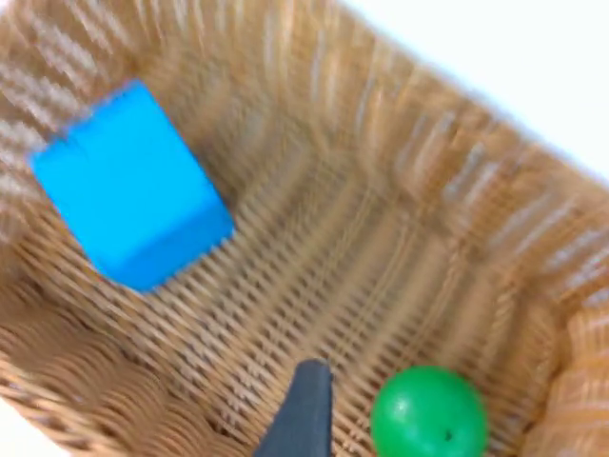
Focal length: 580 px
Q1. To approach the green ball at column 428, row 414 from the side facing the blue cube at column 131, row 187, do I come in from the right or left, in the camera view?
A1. left

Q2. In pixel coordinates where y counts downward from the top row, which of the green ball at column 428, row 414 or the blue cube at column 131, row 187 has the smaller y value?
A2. the blue cube

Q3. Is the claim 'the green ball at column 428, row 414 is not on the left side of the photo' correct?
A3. yes

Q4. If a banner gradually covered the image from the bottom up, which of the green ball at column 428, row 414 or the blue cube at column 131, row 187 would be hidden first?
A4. the green ball

